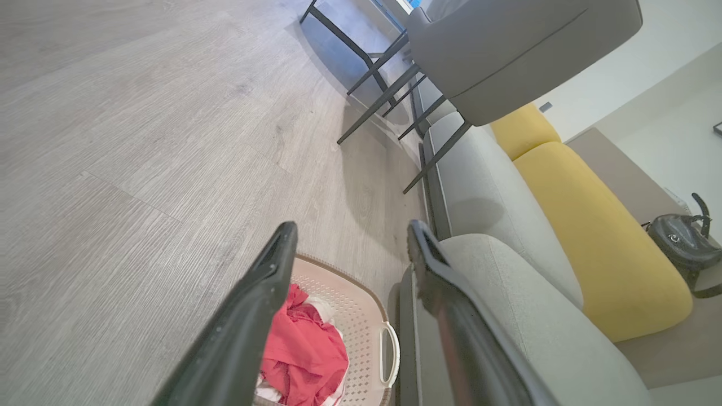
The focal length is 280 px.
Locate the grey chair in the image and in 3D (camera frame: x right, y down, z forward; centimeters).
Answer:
(507, 51), at (45.6, -43.3, 82.8)

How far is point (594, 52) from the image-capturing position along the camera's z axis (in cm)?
78.9

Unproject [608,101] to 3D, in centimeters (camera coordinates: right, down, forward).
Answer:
(200.2, -73.3, 212.3)

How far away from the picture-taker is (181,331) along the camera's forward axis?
43.6cm

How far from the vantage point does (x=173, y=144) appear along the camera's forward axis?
61.5cm

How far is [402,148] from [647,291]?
1296 mm

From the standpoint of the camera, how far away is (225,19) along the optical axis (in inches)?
41.53

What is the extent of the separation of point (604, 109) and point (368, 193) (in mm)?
2282

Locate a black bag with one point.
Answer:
(677, 243)

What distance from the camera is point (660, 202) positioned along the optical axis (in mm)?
1598

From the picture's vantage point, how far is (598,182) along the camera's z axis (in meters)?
1.59

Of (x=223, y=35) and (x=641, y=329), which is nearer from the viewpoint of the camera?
(x=223, y=35)

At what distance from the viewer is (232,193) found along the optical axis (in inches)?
25.52

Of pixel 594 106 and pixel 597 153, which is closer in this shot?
pixel 597 153

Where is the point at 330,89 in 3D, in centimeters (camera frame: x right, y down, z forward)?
(-14.3, -50.4, 134.5)

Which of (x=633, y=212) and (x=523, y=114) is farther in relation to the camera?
(x=523, y=114)

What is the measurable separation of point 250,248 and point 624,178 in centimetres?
239.5

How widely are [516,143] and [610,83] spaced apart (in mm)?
1087

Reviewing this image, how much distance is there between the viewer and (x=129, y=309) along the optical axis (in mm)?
405
